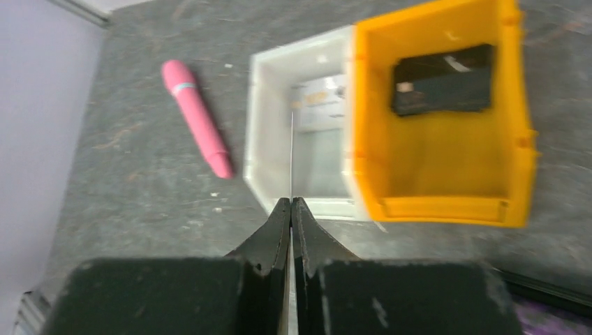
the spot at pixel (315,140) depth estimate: 36.7 cm.
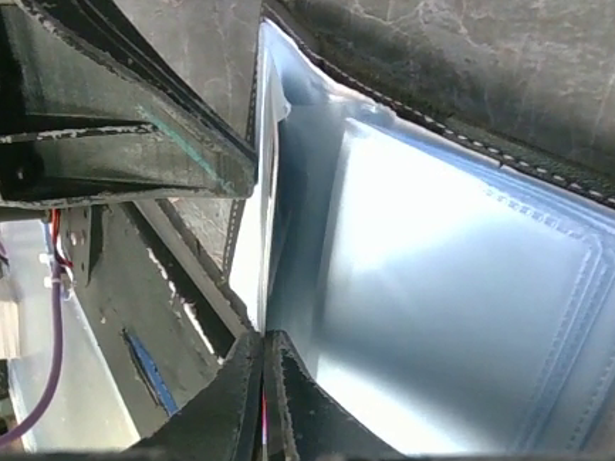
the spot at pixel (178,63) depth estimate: 25.8 cm.
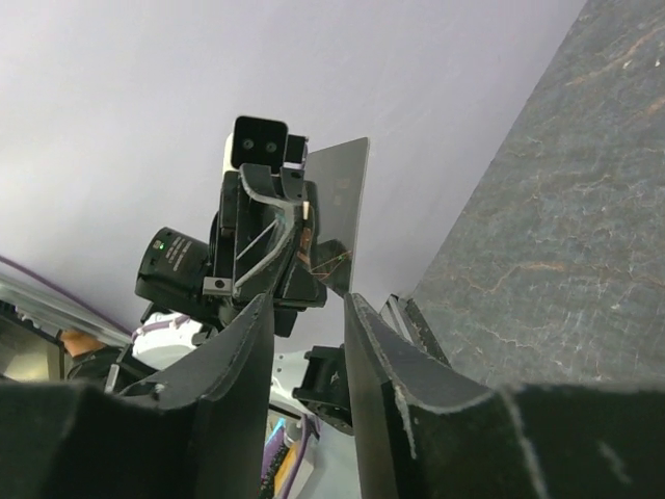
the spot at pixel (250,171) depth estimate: 31.0 cm.
